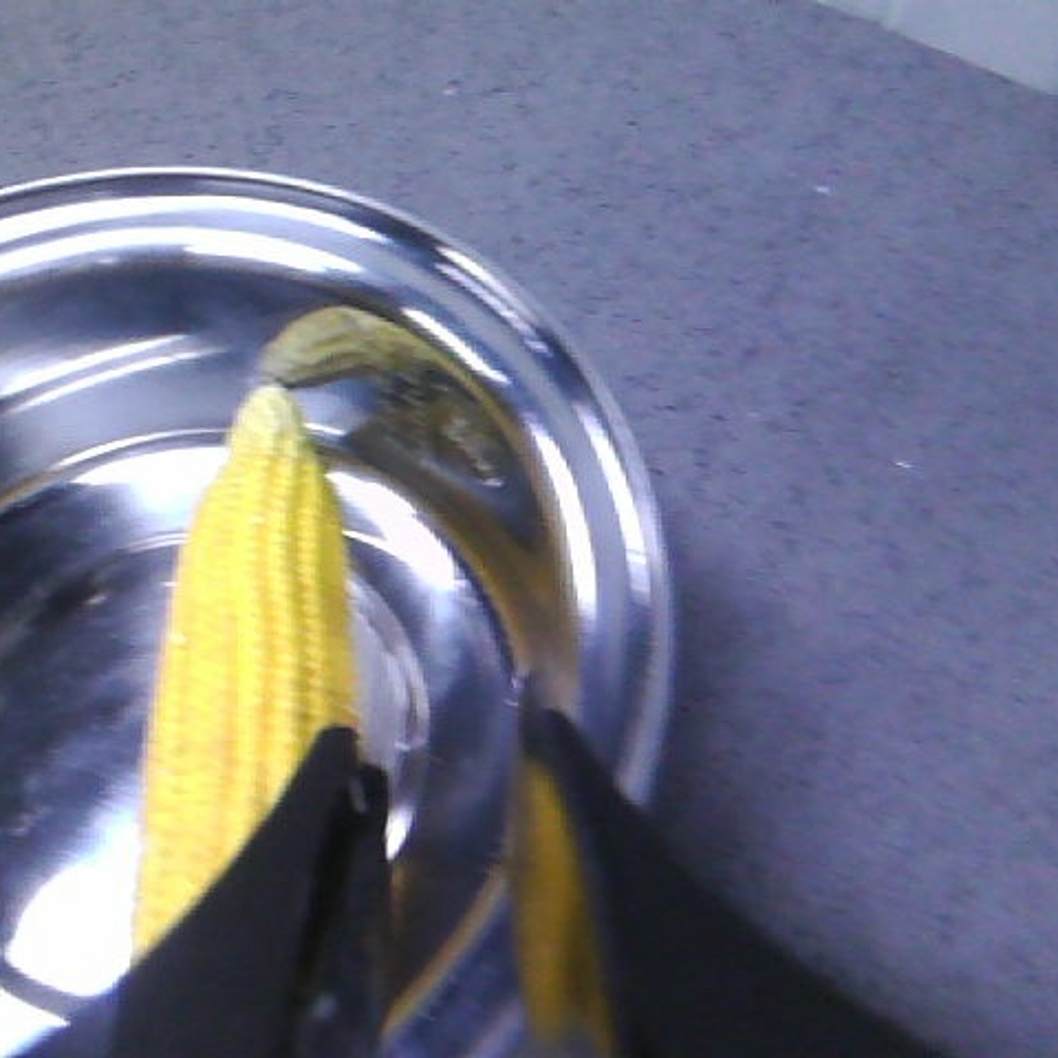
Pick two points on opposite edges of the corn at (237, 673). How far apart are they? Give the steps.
Actual span ≈ 4.4 cm
Endpoints: (161, 660), (354, 695)
Span in the image = √((354 − 161)² + (695 − 660)²) = 196 px
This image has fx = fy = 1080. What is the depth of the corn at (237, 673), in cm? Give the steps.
Depth = focal length × actual span ÷ span in the image = 1080 × 4.4 ÷ 196 = 24.2 cm
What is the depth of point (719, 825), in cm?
31.1
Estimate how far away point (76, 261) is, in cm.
26.4
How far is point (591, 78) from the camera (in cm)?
47.7
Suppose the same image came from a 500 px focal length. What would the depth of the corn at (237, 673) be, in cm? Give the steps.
Depth = focal length × actual span ÷ span in the image = 500 × 4.4 ÷ 196 = 11.2 cm
